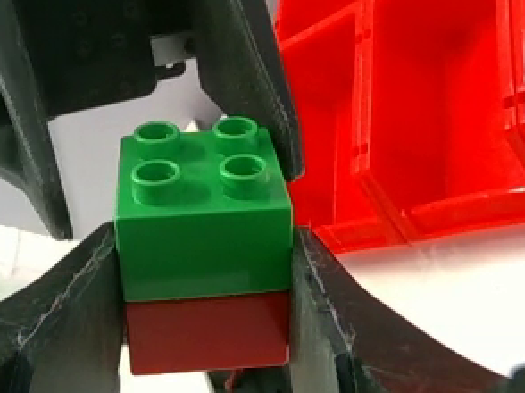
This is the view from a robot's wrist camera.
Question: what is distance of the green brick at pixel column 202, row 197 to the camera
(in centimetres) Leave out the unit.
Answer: 12.8

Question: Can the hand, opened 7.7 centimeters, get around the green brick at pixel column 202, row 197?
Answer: yes

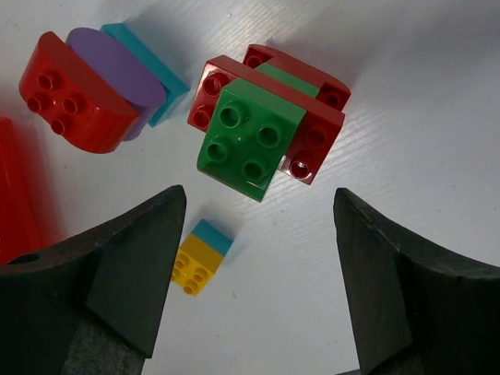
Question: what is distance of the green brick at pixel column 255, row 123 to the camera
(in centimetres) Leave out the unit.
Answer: 13.7

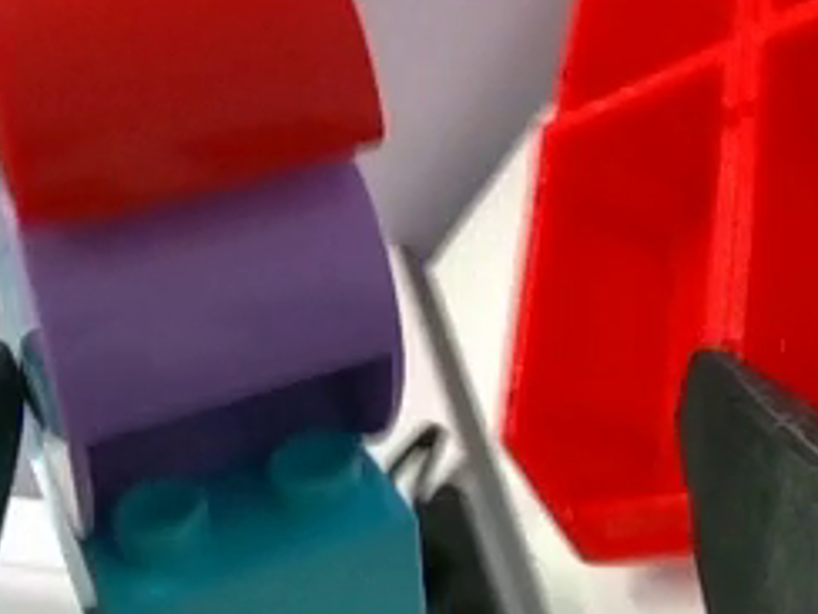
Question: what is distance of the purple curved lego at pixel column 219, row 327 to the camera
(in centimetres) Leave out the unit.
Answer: 11.2

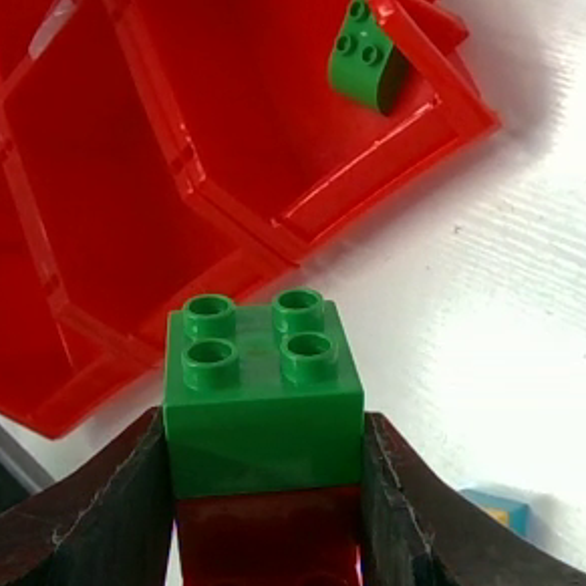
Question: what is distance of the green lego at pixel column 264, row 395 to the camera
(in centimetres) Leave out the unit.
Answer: 12.4

